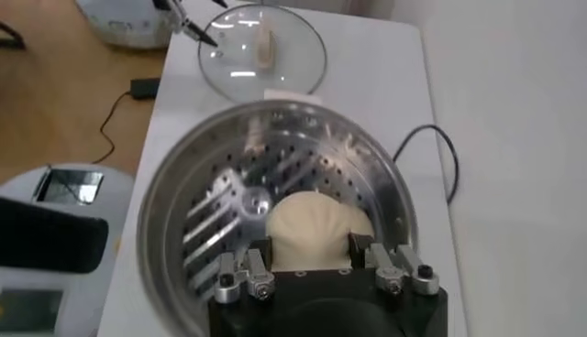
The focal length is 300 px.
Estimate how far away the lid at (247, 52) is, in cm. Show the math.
True size ≈ 27.2 cm
Edges: (199, 59), (322, 42)
Apparent size = sqrt((322 - 199)^2 + (59 - 42)^2) = 124 px
Distance = focal length * true size / apparent size = 300 * 27.2 / 124 = 65.8 cm
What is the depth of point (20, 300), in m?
0.860
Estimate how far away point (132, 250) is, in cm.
49.1
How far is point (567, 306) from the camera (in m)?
0.348
